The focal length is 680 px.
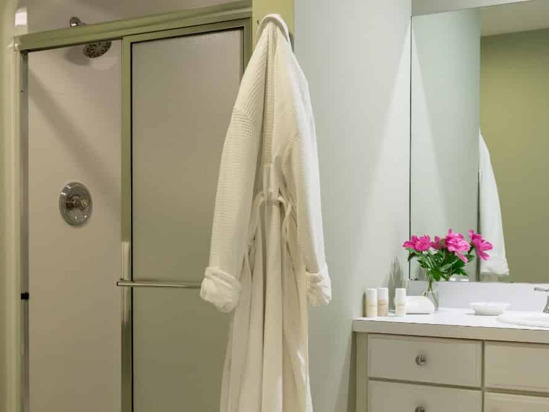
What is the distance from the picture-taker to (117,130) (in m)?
3.06

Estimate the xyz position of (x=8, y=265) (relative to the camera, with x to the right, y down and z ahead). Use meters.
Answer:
(-1.13, 0.25, 2.96)

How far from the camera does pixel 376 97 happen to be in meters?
2.52

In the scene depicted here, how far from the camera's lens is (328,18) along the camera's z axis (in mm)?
2160

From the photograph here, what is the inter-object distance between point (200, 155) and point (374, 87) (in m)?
0.69

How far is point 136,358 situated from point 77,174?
3.13ft

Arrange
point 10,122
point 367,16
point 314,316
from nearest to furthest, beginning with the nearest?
1. point 314,316
2. point 367,16
3. point 10,122

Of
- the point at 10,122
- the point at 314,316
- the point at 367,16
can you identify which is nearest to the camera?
the point at 314,316

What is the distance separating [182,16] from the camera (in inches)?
97.0

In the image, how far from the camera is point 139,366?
2601 millimetres

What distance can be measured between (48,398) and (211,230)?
121cm

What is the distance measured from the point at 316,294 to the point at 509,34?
151 centimetres

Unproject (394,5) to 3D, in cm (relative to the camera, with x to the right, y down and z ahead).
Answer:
(48, -80, 268)

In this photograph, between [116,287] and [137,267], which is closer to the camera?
[137,267]

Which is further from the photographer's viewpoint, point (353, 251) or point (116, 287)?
point (116, 287)

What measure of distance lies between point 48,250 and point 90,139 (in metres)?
0.53

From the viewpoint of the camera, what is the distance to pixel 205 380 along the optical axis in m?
2.49

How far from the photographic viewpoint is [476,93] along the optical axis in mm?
2735

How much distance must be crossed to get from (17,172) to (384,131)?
157 cm

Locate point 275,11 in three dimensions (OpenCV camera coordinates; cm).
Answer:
(0, -58, 202)

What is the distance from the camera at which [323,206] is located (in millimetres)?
2102

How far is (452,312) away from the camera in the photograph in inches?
101
